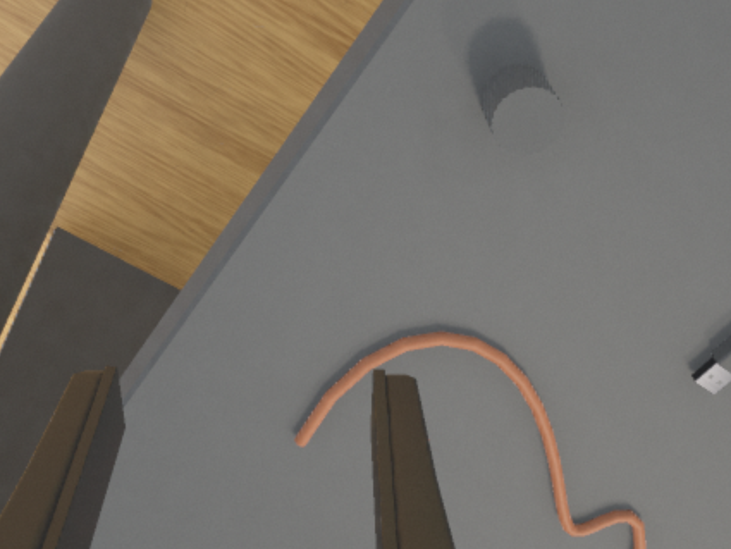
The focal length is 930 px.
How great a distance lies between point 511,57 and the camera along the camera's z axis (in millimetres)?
313

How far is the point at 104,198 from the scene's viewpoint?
1.25 meters

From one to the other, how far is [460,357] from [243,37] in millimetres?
857

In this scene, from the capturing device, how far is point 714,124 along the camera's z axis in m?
0.33

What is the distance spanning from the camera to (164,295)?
4.272ft

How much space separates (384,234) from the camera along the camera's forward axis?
0.35m

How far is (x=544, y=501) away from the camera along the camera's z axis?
0.42 meters

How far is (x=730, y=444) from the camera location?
0.41 metres

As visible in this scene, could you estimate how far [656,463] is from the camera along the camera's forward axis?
0.42 meters

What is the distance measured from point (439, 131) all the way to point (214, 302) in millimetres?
108

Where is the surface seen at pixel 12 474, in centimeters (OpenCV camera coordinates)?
(-34.9, 19.8, 91.2)

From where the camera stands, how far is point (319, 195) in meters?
0.34

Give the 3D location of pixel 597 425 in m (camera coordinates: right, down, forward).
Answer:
(0.099, 0.065, 0.402)

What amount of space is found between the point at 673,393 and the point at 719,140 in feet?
0.38

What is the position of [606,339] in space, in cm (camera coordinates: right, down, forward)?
(9.6, 2.6, 37.8)

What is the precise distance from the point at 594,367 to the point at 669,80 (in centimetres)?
12.2
